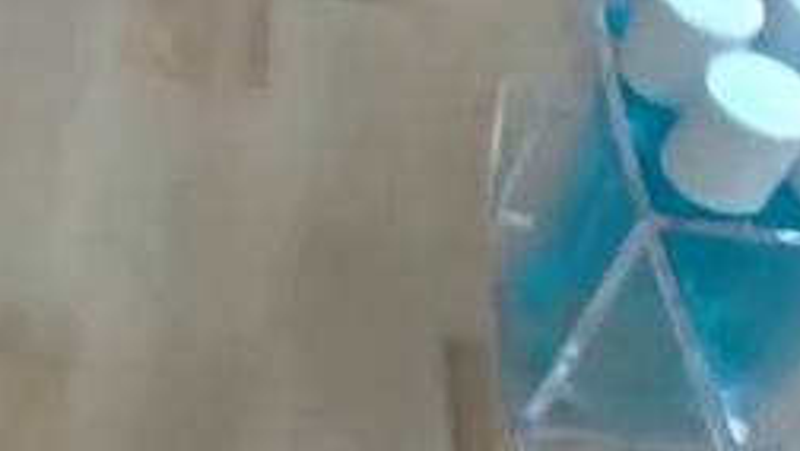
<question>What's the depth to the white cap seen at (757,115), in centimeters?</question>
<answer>18.0 cm</answer>
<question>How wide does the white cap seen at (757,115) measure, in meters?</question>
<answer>0.021 m</answer>
